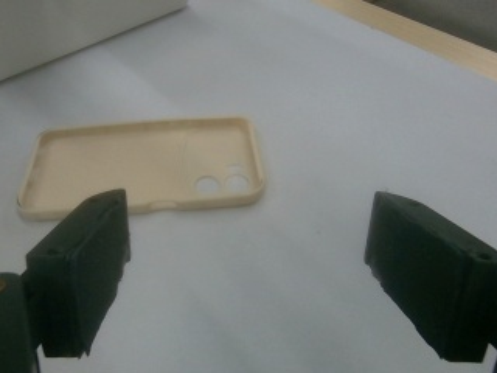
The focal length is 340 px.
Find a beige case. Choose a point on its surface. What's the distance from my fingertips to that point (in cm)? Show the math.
Where the fingertips would meet: at (243, 206), depth ≈ 11.2 cm
Beige case: at (184, 163), depth ≈ 25.2 cm
Forward = object depth - fingertip depth = 25.2 - 11.2 = 14.0 cm
Right of the fingertips ≈ -3.3 cm
Down from the fingertips ≈ -2.3 cm
Total distance = √(forward² + right² + down²) = √(14.0² + (-3.3)² + (-2.3)²) = 14.6 cm
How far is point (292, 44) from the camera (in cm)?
35.0
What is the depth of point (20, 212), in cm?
22.1
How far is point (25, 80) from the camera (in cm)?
31.5
